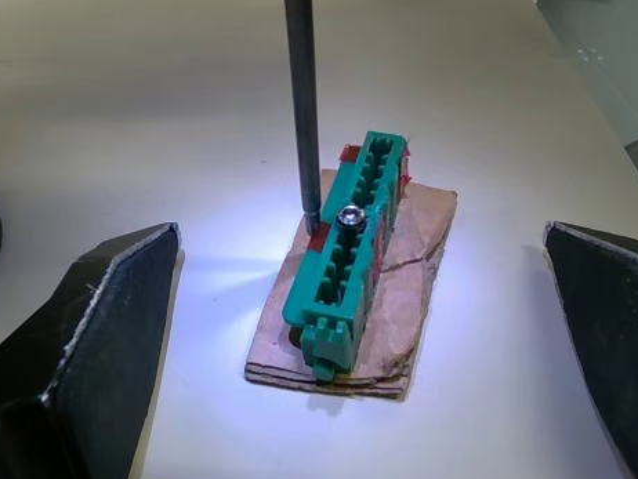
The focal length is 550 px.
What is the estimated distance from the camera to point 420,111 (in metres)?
0.140

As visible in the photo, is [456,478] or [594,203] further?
[594,203]

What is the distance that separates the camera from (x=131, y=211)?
0.118 metres

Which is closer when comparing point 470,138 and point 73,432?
point 73,432

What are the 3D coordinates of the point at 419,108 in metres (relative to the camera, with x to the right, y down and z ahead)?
(0.026, -0.034, 0.141)

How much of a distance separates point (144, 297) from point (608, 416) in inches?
2.86

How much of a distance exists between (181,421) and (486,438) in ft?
0.164

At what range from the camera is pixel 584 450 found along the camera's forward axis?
88 millimetres

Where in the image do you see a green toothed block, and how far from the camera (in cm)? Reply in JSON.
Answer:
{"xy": [350, 242], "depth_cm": 9.5}

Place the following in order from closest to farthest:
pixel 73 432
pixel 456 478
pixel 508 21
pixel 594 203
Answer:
pixel 73 432
pixel 456 478
pixel 594 203
pixel 508 21

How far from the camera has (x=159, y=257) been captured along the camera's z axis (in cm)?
8.9

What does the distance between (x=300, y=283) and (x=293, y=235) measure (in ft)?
0.090

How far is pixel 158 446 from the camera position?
0.292 ft

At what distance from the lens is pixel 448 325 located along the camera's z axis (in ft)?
0.338

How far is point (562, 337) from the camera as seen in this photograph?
100mm

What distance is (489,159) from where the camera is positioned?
12.9 centimetres

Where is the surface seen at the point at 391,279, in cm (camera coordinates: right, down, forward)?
(1.4, 0.8, 10.6)

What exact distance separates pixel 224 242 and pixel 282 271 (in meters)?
0.015
